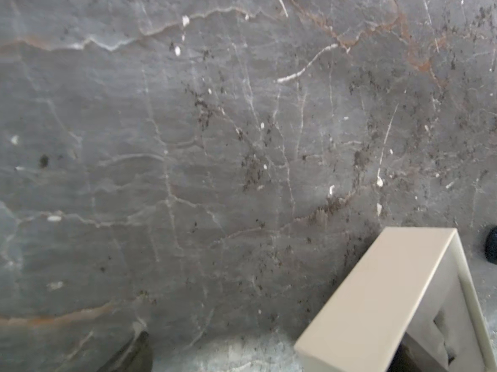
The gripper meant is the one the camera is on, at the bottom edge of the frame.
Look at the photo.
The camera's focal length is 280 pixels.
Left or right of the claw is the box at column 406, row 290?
I'm going with right.
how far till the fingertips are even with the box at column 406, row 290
It's 0.8 centimetres.
